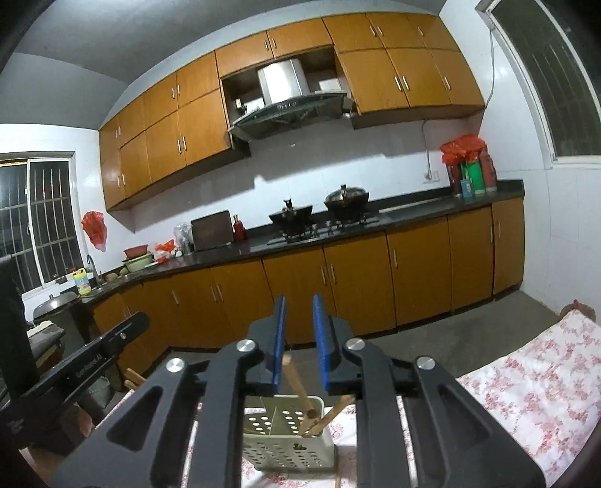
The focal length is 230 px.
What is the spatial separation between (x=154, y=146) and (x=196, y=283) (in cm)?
122.2

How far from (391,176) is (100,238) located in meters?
2.768

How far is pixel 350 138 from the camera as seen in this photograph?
5.611 ft

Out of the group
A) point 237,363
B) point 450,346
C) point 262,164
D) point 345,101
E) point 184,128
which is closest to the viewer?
point 237,363

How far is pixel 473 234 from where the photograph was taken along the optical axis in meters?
1.174

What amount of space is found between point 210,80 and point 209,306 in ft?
5.738

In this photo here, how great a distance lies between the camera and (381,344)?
1.348 metres

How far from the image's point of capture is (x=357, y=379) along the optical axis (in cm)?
6.6

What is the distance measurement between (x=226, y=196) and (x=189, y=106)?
87.3 centimetres

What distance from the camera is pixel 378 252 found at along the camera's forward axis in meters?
1.294

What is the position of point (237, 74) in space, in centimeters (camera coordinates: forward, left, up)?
(138.7, 47.4, 132.4)

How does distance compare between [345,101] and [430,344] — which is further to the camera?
[345,101]

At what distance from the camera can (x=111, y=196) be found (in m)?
1.736

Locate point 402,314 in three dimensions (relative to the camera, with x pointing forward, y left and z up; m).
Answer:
(1.368, -0.687, -0.462)

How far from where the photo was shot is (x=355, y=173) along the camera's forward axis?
1759mm

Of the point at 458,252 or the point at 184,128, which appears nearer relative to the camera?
the point at 458,252

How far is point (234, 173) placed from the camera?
190.4 centimetres
